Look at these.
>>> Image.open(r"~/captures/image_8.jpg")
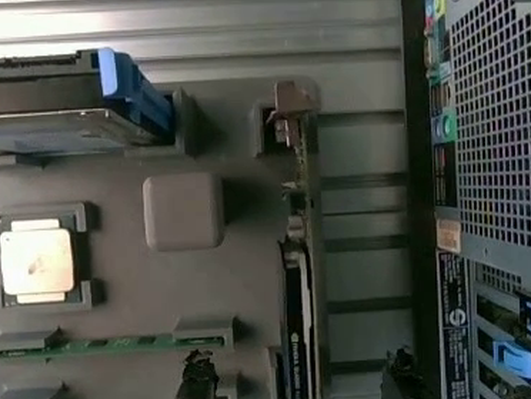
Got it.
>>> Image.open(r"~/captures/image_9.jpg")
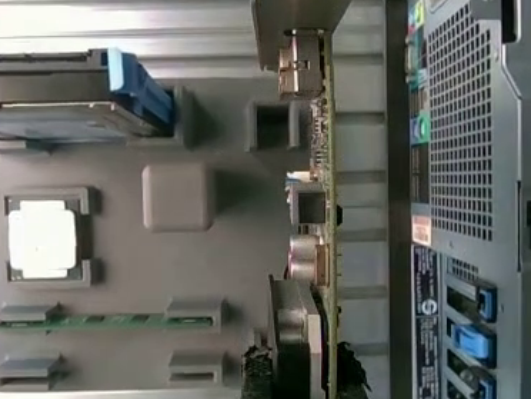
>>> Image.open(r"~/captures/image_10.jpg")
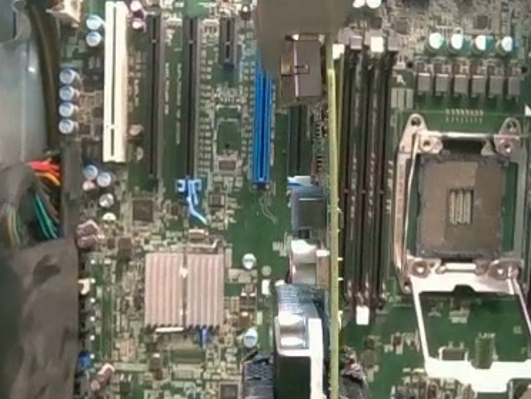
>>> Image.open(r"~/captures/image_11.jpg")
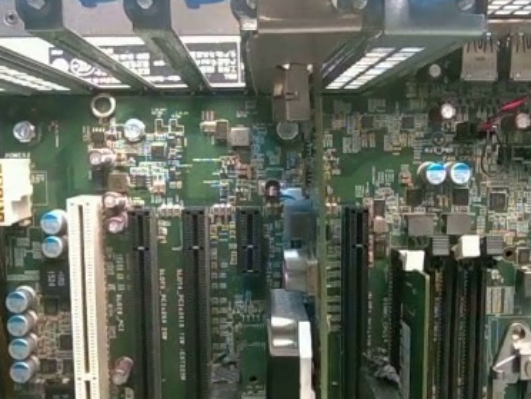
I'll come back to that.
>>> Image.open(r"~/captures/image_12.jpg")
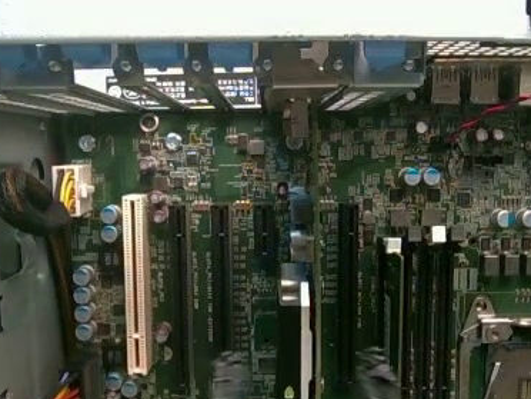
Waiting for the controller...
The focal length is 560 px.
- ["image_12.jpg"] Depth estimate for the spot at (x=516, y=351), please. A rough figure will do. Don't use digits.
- twenty-eight centimetres
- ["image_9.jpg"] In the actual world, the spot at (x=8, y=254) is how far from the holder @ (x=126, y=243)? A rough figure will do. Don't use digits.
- eight centimetres
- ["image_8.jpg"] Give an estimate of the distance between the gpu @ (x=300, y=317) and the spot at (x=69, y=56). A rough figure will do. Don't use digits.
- sixteen centimetres
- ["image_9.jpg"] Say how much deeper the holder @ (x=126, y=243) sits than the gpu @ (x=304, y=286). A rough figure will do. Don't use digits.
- twenty-three centimetres
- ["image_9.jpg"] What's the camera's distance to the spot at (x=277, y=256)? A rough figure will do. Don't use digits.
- thirty-eight centimetres
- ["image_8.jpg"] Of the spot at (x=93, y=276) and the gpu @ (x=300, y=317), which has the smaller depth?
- the gpu @ (x=300, y=317)
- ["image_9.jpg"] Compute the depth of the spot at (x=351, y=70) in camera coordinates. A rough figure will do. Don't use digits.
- thirty-eight centimetres
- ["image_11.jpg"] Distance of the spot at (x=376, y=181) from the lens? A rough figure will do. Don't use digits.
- twenty-two centimetres
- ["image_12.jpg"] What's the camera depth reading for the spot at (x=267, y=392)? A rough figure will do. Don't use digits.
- twenty-eight centimetres
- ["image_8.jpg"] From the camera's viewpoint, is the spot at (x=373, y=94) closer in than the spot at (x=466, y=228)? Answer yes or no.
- no
